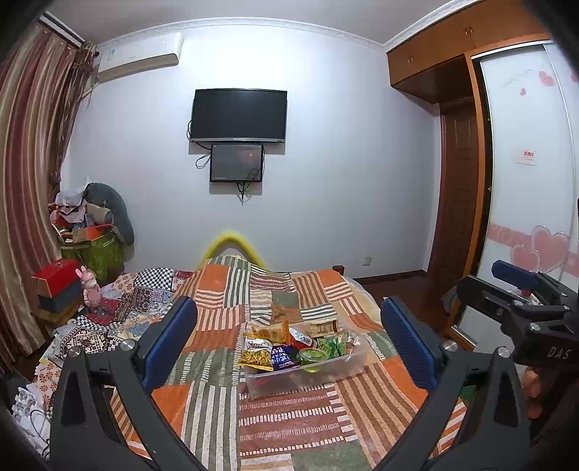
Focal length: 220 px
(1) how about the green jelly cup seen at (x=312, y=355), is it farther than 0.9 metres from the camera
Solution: Nope.
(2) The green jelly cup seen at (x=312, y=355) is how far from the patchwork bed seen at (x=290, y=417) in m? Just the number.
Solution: 0.13
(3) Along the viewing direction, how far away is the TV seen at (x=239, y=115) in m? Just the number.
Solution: 1.47
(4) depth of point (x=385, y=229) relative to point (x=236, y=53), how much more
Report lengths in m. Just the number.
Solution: 0.67
